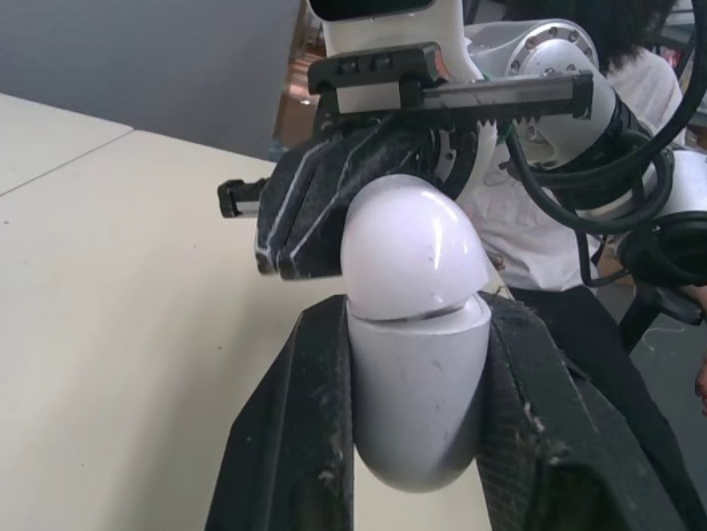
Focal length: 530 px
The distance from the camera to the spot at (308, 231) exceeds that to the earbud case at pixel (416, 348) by 2.2 cm.
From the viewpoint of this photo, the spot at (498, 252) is 100.4 cm away.
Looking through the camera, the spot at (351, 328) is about 7.5 cm away.
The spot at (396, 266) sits 7.2 cm from the camera.
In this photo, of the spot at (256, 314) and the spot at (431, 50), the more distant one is the spot at (256, 314).
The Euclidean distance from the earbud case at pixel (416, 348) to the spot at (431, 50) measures 10.1 cm.
